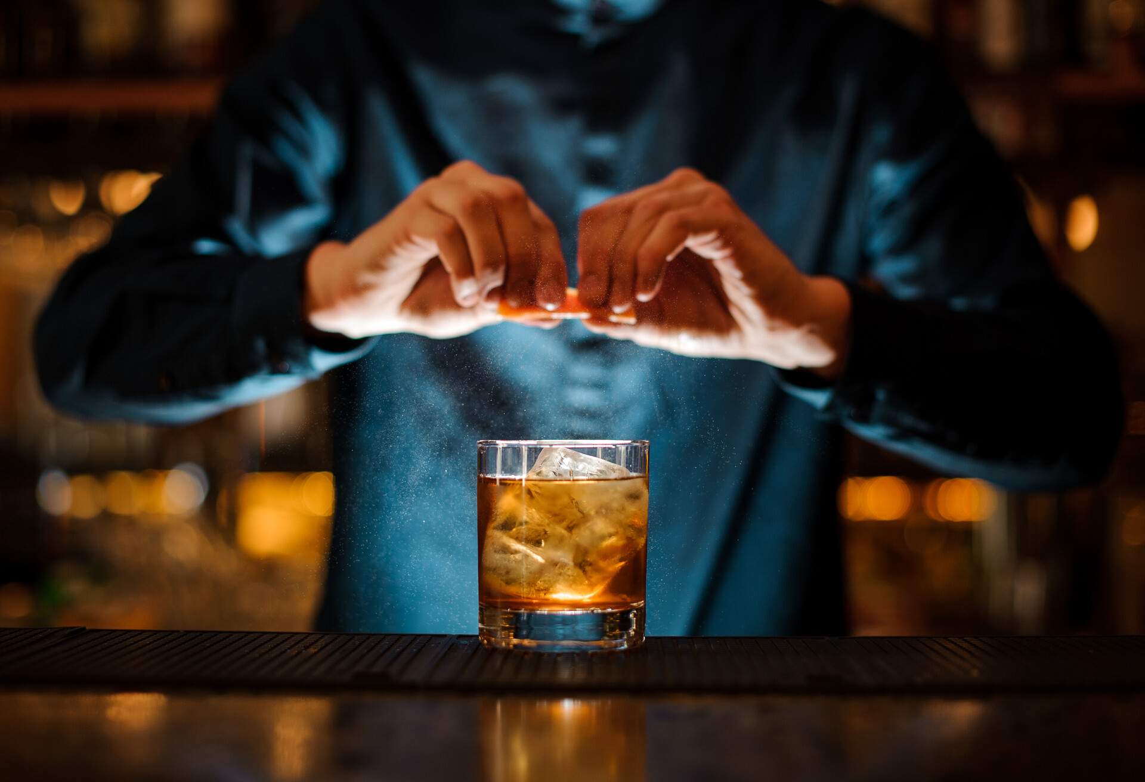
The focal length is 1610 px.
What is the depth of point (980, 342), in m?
0.92
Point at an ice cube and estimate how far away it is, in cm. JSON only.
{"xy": [572, 465], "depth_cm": 69.2}
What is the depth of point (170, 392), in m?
0.95
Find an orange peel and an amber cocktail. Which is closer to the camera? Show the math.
Orange peel: at (563, 312), depth: about 76.1 cm
Amber cocktail: at (562, 543), depth: about 68.8 cm
Depths: 68.8 < 76.1
Closer to the camera: amber cocktail
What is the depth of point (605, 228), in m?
0.75
